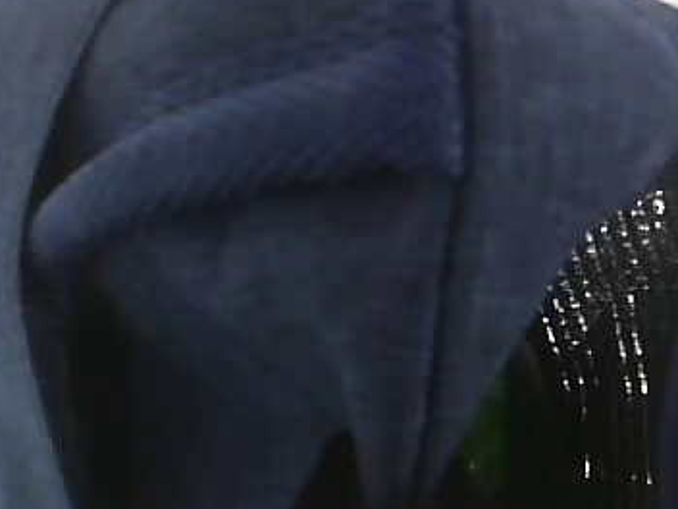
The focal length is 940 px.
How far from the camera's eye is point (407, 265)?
10.8cm

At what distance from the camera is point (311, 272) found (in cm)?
11.3

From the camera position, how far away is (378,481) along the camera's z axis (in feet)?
0.334

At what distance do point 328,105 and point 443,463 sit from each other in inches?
1.73

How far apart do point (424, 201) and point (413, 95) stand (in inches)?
0.49

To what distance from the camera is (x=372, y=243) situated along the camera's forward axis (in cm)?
11.0

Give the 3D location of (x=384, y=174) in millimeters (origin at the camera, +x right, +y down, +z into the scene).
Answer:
(5, -9, 111)

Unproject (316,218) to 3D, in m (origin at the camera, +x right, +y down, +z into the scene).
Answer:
(-0.003, -0.004, 0.114)

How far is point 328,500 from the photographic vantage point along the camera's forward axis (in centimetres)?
9.8

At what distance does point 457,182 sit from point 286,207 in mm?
22

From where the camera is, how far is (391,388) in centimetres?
10.7

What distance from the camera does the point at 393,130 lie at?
0.360 feet

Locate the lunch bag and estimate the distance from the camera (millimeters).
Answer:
(297, 207), 115 millimeters

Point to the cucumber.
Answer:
[494, 430]

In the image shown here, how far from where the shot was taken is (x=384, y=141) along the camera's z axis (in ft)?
0.362
